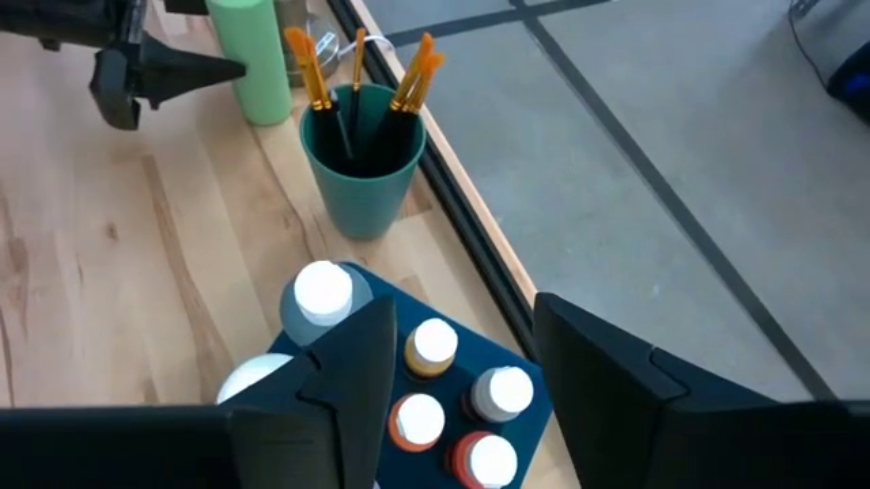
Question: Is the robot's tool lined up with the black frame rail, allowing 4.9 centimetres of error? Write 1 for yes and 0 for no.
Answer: 0

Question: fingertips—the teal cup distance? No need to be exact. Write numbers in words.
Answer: Twenty-two centimetres.

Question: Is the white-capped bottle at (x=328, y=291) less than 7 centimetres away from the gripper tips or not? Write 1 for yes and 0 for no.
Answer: 0

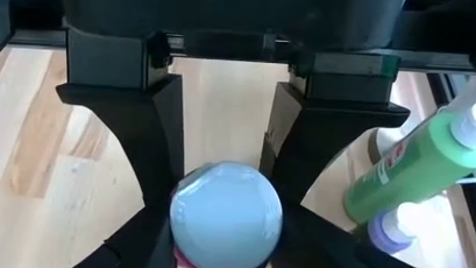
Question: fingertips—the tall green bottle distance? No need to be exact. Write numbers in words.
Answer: Twenty-four centimetres.

